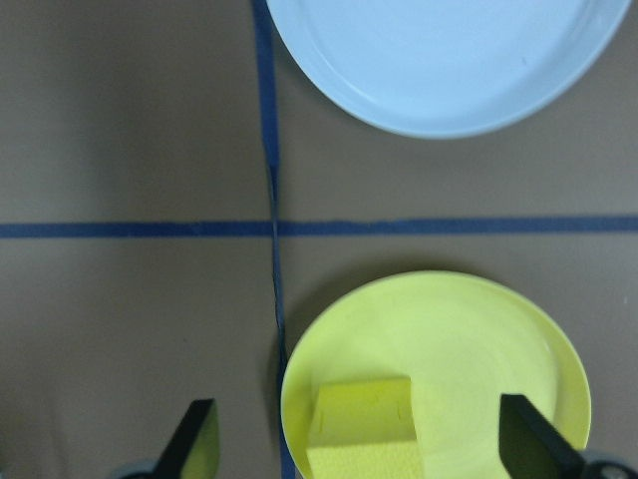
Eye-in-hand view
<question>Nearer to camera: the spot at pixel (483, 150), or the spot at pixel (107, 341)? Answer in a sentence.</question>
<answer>The spot at pixel (483, 150) is nearer.</answer>
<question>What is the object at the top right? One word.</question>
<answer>Plate</answer>
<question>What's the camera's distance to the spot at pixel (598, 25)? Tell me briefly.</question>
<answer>240 millimetres or so.</answer>
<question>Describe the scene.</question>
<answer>A gripper is positioned over a yellow plate with a yellow block on it. A pale blue plate sits farther up on a grey-brown surface. Dark blue lines cross the surface.</answer>
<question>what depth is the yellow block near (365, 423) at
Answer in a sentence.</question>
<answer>The depth is 277 millimetres.</answer>
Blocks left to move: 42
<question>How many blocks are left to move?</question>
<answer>There are 42 blocks left to move.</answer>
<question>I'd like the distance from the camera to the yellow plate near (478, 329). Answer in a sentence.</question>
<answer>The camera is 295 millimetres from the yellow plate near (478, 329).</answer>
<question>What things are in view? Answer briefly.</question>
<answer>Two plates, a yellow block, blue lines, gripper fingers</answer>
